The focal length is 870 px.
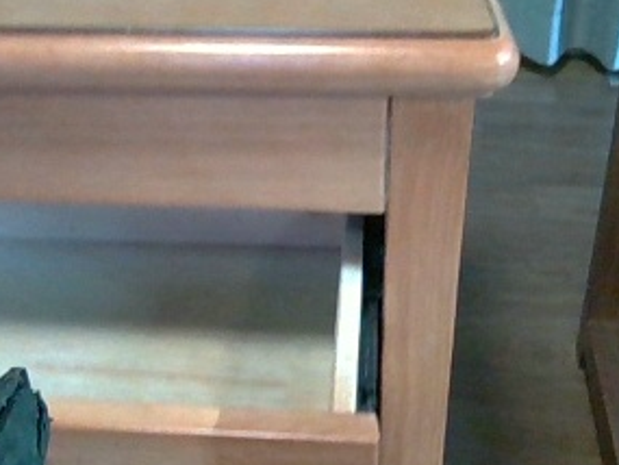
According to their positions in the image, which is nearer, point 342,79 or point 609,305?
point 342,79

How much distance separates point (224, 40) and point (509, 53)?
4.84 inches

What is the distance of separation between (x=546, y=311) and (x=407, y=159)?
63.2cm

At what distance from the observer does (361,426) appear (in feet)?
1.012

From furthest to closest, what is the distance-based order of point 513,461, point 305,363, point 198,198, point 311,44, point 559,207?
1. point 559,207
2. point 513,461
3. point 305,363
4. point 198,198
5. point 311,44

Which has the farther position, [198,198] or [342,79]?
[198,198]

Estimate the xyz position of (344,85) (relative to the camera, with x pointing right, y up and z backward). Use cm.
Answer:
(1.5, 6.4, -37.4)

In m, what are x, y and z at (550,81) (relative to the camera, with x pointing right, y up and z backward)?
(0.434, 0.272, -1.547)

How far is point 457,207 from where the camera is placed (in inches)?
16.23

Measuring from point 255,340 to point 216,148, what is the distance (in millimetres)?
138

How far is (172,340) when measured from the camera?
499 millimetres

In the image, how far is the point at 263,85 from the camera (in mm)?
377

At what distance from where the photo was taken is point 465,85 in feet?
1.212

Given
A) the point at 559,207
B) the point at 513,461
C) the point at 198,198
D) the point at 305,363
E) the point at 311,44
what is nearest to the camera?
the point at 311,44

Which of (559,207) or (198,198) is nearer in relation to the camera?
(198,198)

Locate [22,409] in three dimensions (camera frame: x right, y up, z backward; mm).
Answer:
(-30, -19, -92)

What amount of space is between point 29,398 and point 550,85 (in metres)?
1.531

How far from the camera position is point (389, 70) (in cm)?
36.8

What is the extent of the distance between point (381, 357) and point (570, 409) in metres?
0.448

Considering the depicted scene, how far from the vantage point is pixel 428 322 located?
44.8 cm

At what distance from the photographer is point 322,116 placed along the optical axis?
391mm

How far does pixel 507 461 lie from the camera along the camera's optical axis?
2.610ft

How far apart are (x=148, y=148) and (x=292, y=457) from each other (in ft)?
0.559
